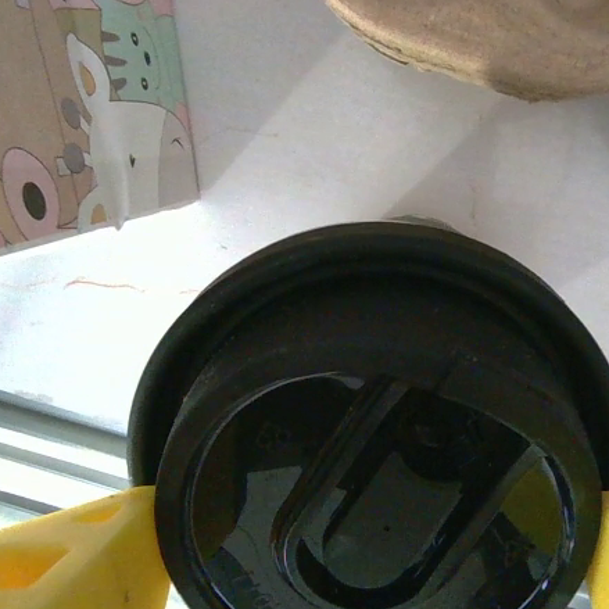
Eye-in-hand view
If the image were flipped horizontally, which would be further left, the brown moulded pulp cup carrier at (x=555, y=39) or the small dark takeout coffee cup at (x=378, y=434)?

The brown moulded pulp cup carrier

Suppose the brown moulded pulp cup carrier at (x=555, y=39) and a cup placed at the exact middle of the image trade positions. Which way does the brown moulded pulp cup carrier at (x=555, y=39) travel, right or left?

Left

